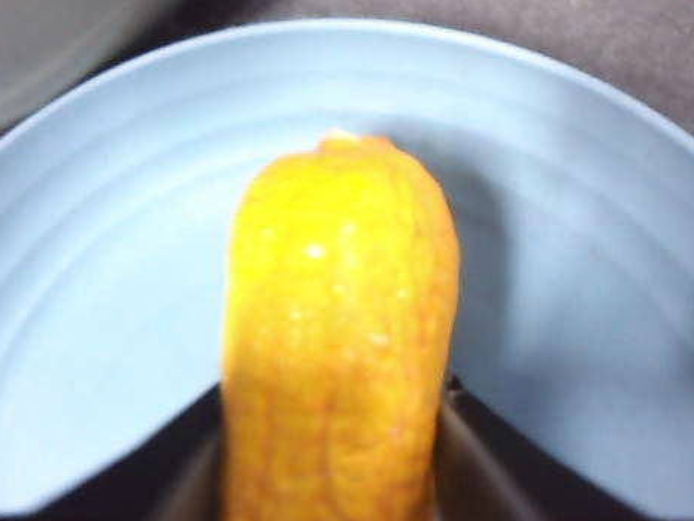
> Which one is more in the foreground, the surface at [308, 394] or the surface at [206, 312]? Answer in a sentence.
The surface at [308, 394] is closer to the camera.
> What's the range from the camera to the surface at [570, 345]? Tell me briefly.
0.130 m.
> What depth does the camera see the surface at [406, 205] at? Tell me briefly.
Around 0.105 m.
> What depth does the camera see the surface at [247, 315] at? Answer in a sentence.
It's roughly 0.103 m from the lens.
